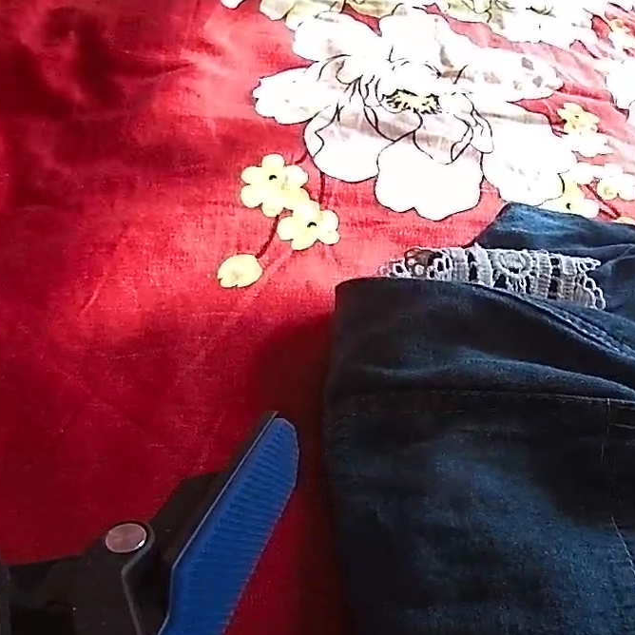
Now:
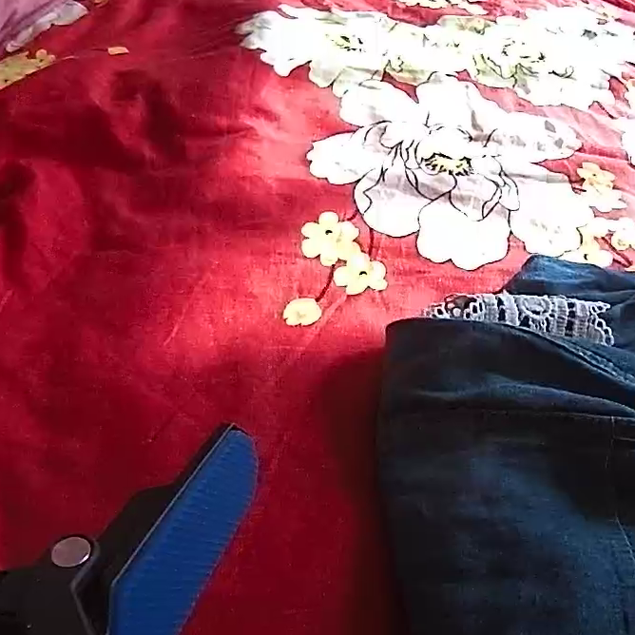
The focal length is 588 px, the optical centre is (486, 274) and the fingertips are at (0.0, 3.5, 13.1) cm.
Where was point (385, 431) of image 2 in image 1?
[332, 416]
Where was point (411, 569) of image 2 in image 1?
[365, 590]
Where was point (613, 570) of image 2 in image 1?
[611, 588]
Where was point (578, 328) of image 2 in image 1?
[563, 289]
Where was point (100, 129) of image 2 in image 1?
[27, 72]
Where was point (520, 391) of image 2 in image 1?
[495, 367]
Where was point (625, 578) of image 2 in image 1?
[625, 597]
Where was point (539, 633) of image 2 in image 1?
out of view
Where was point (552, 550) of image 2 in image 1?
[536, 565]
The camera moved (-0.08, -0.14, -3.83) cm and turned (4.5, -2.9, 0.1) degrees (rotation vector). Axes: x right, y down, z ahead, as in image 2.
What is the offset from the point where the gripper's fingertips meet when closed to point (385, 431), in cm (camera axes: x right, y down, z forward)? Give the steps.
Match in image 1: (332, 416)
Lens distortion: small
Without the rotation = (332, 416) rotated by (-4.5, 2.9, -0.1) degrees = (361, 464)
Disparity in y = 464 - 431 = 33 px
Pixels from centre = 464 - 274 = 190 px
Depth = (focal length × move down - pixels from centre × move ahead) / disparity = (588 × (-0.14) - 190 × (-3.83)) / 33 = (-82.32 - (-727.7)) / 33 = 645.38 / 33 = 19.6 cm
Right of the camera ≈ -3.5 cm
Down from the camera ≈ 5.4 cm
Offset = (right, down, depth) - fingertips = (-3.5, 5.4, 19.6) - (0.0, 3.5, 13.1) = (-3.5, 1.9, 6.5) cm
Would closing now pinch that exact spot? no
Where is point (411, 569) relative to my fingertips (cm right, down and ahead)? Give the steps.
Match in image 1: (365, 590)
Lens distortion: large, but it mostly cancels out here
Without the rotation = (365, 590) rotated by (-4.5, 2.9, -0.1) degrees = (391, 649)
Disparity in y = 649 - 569 = 80 px
Pixels from centre = 649 - 274 = 375 px
Depth = (focal length × move down - pixels from centre × move ahead) / disparity = (588 × (-0.14) - 375 × (-3.83)) / 80 = (-82.32 - (-1436.25)) / 80 = 1353.93 / 80 = 16.9 cm
Right of the camera ≈ -2.4 cm
Down from the camera ≈ 9.4 cm
Offset = (right, down, depth) - fingertips = (-2.4, 9.4, 16.9) - (0.0, 3.5, 13.1) = (-2.4, 5.9, 3.8) cm
Would closing now pinch that exact spot? no
